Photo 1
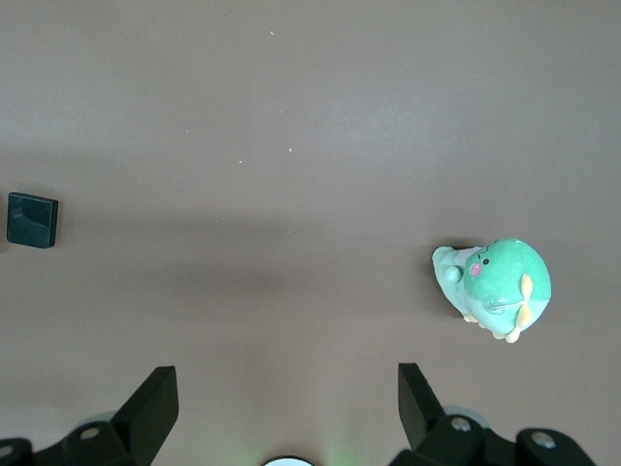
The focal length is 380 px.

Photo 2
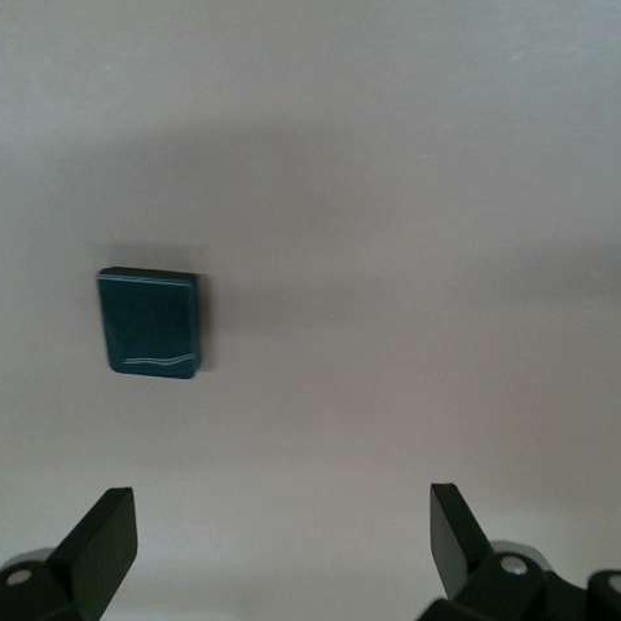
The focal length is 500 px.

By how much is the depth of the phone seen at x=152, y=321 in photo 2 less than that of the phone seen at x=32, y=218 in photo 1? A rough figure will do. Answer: 25 cm
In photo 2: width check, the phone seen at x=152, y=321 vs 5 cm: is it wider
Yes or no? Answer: yes
